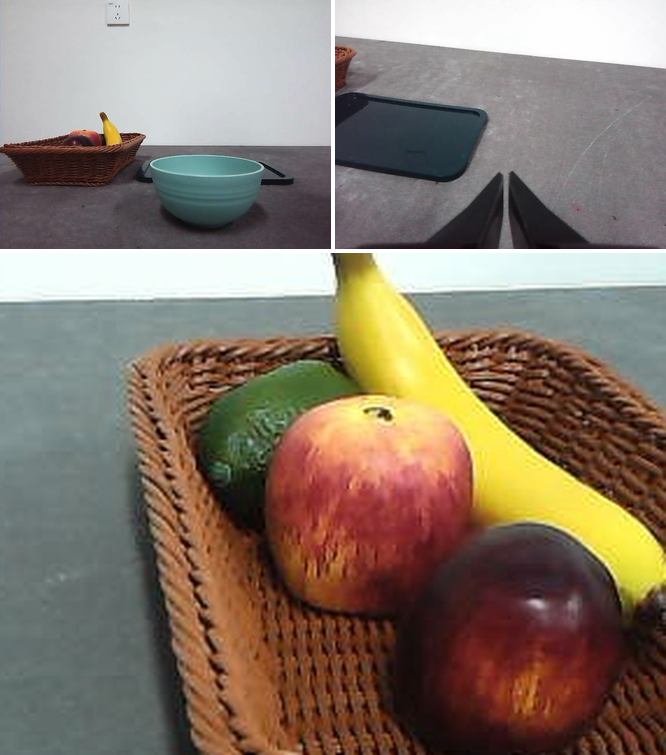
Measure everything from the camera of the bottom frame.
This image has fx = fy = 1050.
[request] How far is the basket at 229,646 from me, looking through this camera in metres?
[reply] I'd say 0.255 metres.
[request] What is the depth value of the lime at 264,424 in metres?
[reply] Depth: 0.401 metres.
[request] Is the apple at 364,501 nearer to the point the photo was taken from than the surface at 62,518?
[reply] yes
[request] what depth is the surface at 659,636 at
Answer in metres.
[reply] About 0.358 metres from the camera.
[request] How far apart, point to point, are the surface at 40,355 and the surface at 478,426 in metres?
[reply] Roughly 0.313 metres in a straight line.
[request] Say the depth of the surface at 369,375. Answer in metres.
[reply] The depth is 0.433 metres.
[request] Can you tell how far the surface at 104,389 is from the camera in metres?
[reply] Depth: 0.576 metres.
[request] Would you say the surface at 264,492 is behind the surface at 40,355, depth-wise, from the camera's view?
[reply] no
